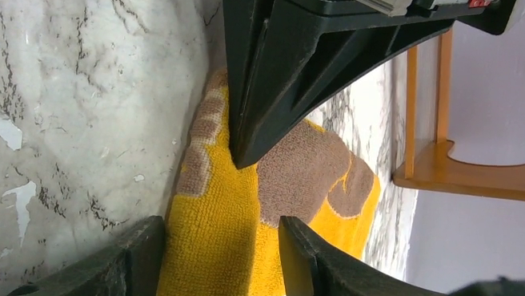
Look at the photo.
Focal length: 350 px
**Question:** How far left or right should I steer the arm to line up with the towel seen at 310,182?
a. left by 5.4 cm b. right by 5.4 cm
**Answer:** b. right by 5.4 cm

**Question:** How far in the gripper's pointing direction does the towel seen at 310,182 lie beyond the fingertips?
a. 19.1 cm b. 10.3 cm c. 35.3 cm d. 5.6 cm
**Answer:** d. 5.6 cm

